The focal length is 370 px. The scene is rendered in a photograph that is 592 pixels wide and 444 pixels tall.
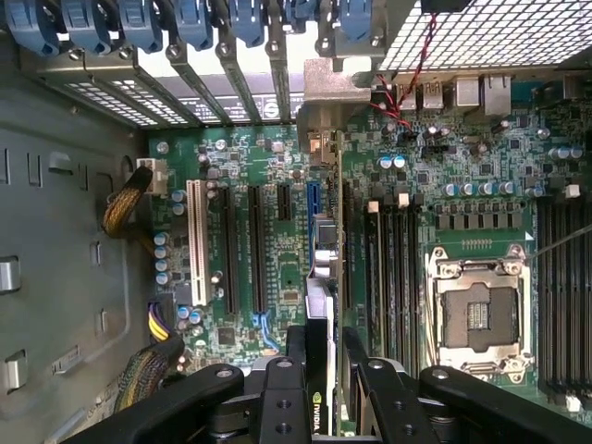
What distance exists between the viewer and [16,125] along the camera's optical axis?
14.6 centimetres

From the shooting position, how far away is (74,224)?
18.2 centimetres

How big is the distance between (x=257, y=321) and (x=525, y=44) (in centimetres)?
22.7

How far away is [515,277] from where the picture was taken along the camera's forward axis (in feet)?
0.83

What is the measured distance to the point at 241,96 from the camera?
0.20m

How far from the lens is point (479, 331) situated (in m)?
0.26

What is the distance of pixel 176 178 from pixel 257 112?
0.08 meters

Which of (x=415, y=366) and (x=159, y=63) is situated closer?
(x=159, y=63)

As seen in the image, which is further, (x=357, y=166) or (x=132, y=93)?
(x=357, y=166)

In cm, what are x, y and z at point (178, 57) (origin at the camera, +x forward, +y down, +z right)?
(14.7, -6.8, -4.8)

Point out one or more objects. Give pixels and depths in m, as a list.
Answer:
- motherboard (277, 269): 0.260 m

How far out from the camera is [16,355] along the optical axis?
0.14 m

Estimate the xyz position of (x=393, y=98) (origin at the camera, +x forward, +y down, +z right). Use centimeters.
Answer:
(23.9, -8.3, 6.4)

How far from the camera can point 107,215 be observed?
19.1 cm

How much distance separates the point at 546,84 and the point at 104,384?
337 mm

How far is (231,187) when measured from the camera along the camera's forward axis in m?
0.26

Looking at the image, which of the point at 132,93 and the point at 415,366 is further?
the point at 415,366

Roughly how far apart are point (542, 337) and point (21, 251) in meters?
0.32
